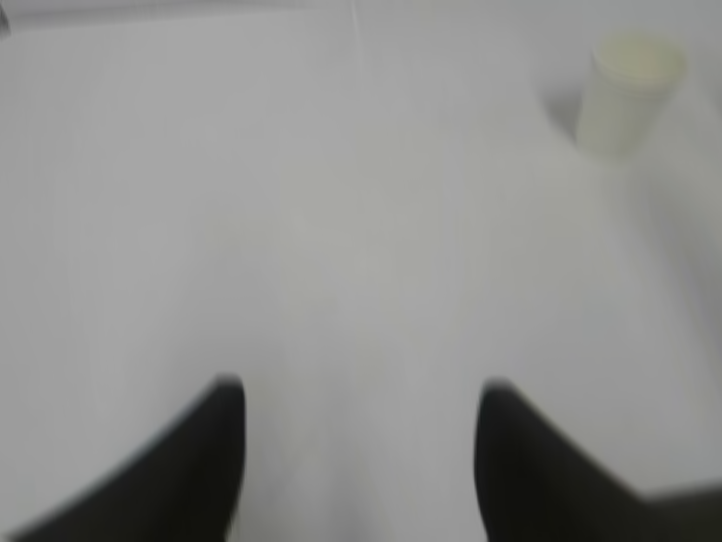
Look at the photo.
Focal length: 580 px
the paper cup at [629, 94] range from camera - 44 cm
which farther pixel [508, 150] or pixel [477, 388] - pixel [508, 150]
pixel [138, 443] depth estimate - 35 cm
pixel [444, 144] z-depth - 52 cm
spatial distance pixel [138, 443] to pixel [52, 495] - 5 cm
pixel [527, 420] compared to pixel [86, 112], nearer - pixel [527, 420]
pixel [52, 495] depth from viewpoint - 33 cm
